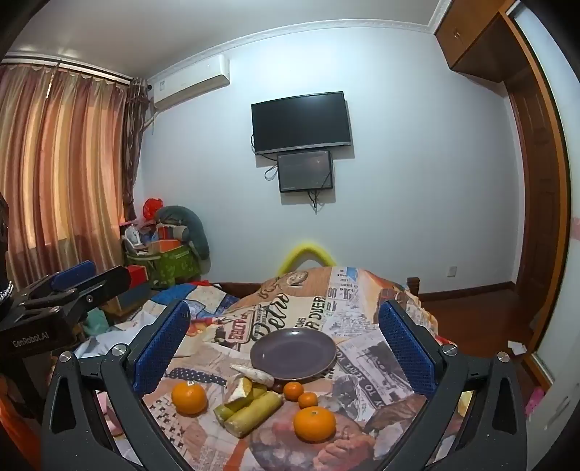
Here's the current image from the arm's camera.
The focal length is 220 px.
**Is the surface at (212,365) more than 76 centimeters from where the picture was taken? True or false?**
False.

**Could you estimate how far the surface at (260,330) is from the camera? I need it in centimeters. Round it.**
59 centimeters.

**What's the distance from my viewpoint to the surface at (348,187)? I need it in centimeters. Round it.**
158 centimeters.

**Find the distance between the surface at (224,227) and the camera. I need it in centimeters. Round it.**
188 centimeters.

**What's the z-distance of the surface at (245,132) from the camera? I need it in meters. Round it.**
1.68 meters.

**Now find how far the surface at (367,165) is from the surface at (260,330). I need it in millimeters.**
1405 millimeters.

